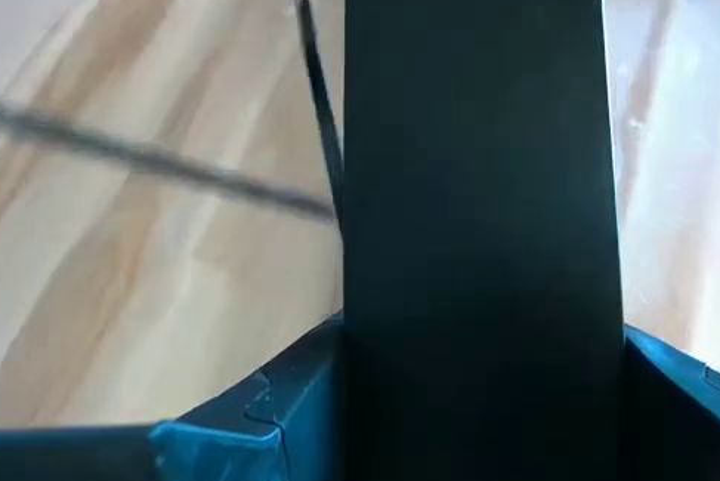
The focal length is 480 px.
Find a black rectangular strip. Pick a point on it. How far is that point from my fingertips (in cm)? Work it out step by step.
Where the fingertips would meet: pixel (475, 330), depth ≈ 10.9 cm
Black rectangular strip: pixel (484, 283), depth ≈ 8.4 cm
Forward = object depth - fingertip depth = 8.4 - 10.9 = -2.5 cm
Right of the fingertips ≈ -0.1 cm
Down from the fingertips ≈ -1.2 cm
Straight-line distance = √(forward² + right² + down²) = √((-2.5)² + (-0.1)² + (-1.2)²) = 2.8 cm
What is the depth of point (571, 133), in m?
0.085
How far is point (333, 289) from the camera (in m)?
0.201
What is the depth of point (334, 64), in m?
0.227
